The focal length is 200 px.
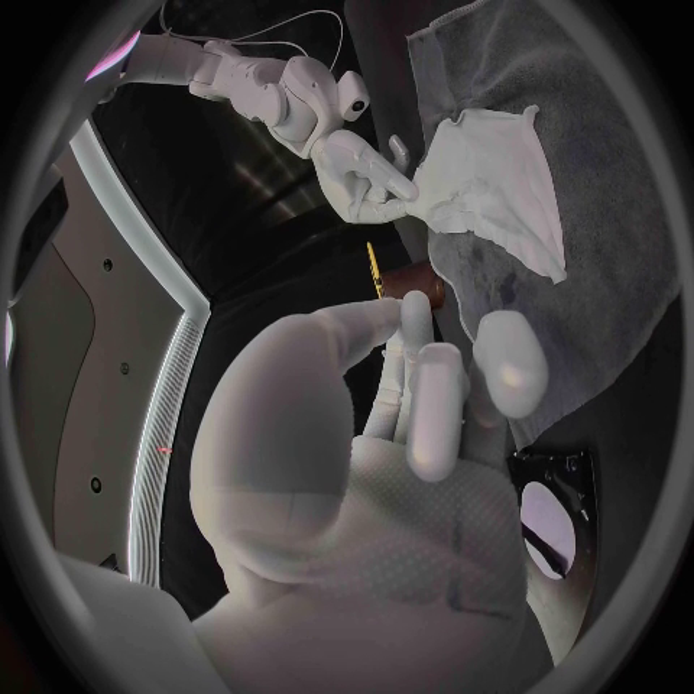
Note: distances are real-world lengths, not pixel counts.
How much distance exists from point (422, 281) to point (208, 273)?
5.279ft

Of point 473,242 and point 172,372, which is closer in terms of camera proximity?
point 473,242

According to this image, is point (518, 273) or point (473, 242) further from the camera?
point (473, 242)

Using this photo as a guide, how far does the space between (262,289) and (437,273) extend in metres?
1.173

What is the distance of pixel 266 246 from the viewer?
1151mm

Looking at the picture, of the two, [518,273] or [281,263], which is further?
[281,263]

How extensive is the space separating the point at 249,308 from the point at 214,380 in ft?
1.441

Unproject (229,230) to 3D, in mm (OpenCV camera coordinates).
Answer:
(-781, -609, 1047)

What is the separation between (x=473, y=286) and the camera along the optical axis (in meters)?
0.216

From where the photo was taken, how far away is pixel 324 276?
3.413 ft

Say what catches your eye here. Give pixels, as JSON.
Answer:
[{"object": "mat", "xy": [613, 276]}, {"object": "mask", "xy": [493, 187]}]

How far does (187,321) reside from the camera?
4.046ft

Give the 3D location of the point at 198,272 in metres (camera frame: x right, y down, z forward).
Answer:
(-1.229, -0.492, 1.279)

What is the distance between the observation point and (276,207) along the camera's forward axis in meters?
0.986

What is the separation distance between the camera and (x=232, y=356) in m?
1.078

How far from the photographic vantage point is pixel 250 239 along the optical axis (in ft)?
3.629

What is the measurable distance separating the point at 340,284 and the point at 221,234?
0.873 meters

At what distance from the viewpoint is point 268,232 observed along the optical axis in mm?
1085
